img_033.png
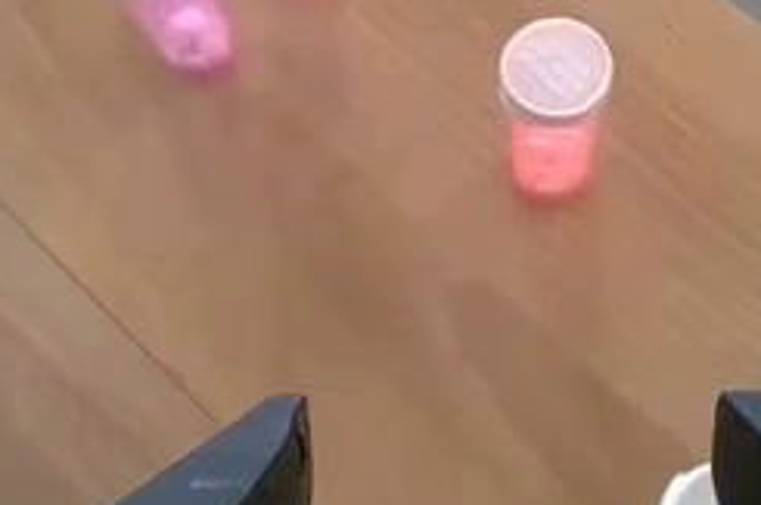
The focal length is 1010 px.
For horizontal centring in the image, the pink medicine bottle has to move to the left.
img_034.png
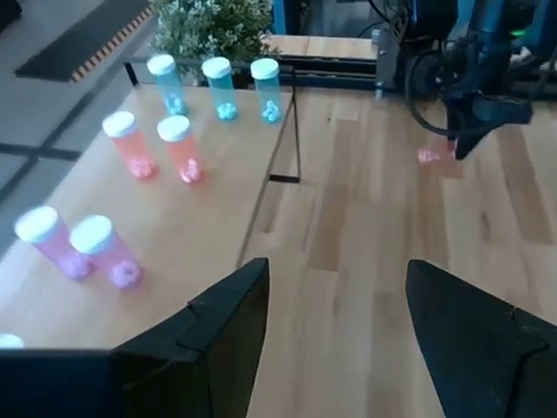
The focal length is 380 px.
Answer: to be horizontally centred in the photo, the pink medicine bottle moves right.
